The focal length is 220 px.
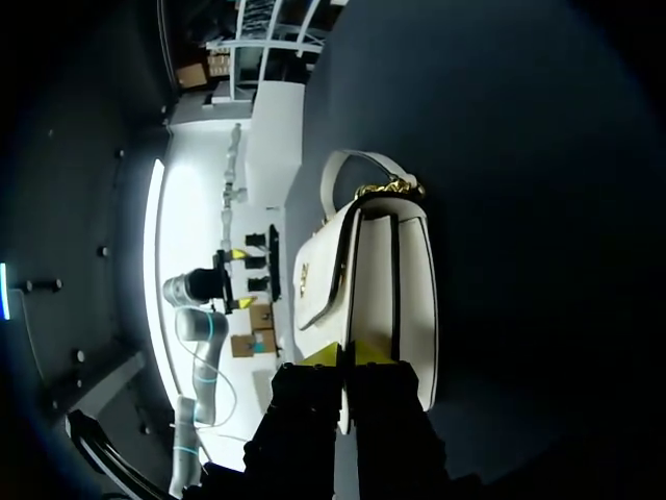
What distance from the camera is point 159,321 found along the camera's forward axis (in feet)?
7.241

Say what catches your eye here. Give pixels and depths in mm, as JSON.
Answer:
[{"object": "bag", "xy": [375, 293], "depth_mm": 123}]

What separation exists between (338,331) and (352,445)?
275 mm

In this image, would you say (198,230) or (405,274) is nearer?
(405,274)

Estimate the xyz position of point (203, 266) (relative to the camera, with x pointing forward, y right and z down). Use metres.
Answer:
(2.526, -1.890, 0.104)

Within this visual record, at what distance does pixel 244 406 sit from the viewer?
8.039 feet

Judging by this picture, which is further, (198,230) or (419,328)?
(198,230)

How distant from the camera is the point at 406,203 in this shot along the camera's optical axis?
121 millimetres

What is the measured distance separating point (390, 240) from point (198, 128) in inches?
155.58

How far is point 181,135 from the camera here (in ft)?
8.005

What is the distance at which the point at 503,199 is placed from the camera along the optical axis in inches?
3.20

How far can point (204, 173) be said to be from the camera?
2571 mm

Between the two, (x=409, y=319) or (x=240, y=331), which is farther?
(x=240, y=331)

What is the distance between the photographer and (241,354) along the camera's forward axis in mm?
2286

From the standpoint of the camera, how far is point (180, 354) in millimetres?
2296

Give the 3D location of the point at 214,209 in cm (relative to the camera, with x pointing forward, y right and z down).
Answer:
(261.2, -178.3, -66.7)

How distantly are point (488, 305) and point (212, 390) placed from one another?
0.824 metres

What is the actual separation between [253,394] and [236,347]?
91.6 centimetres
